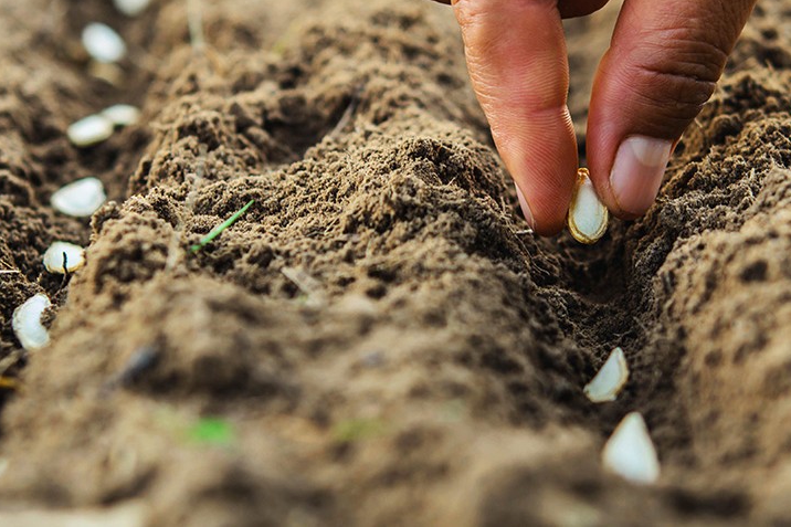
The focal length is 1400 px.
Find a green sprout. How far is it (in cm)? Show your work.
Position in the image: (221, 228)
Endpoints: (192, 251), (253, 201)
Span in pixels = sqrt((253 - 192)^2 + (251 - 201)^2) = 79 px
Physical span: about 1.5 cm
Distance from the camera = focal length * physical span / span in pixels = 1400 * 1.5 / 79 = 26.6 cm
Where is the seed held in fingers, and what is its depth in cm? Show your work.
Position in the image: (587, 211)
Endpoints: (581, 167), (590, 243)
Span in pixels = sqrt((590 - 581)^2 + (243 - 167)^2) = 77 px
Physical span: about 1.6 cm
Distance from the camera = focal length * physical span / span in pixels = 1400 * 1.6 / 77 = 29.1 cm
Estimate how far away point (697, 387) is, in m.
0.238
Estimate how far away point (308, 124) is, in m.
0.324
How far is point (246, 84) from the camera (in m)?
0.340
